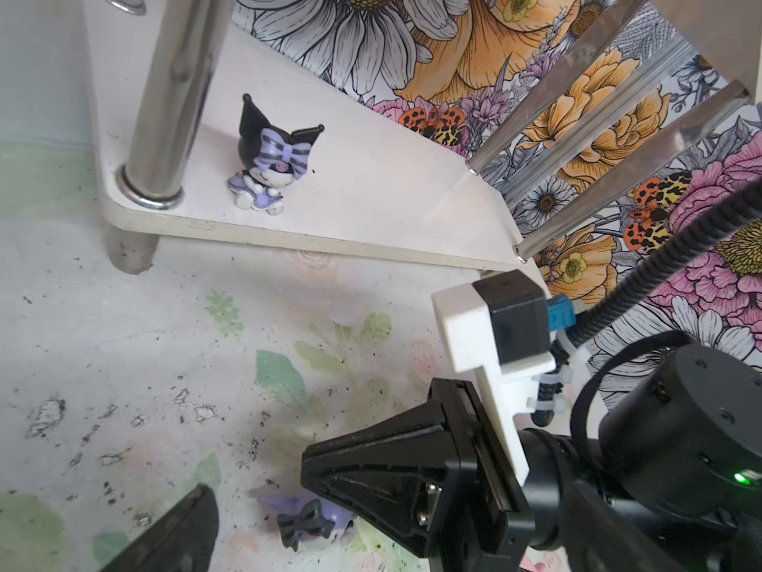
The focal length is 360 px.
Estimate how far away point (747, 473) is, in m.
0.136
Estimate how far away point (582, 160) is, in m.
0.814
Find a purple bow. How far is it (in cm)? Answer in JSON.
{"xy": [276, 150], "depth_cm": 19.5}
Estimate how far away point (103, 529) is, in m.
0.165
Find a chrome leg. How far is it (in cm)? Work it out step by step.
Position in the image: (156, 126)
Endpoints: (144, 90), (202, 106)
Size in the image = √((202 - 144)² + (106 - 90)²) = 60 px
Physical size ≈ 2.4 cm
Distance from the camera = focal length · physical size / size in the image = 360 · 2.4 / 60 = 14.4 cm
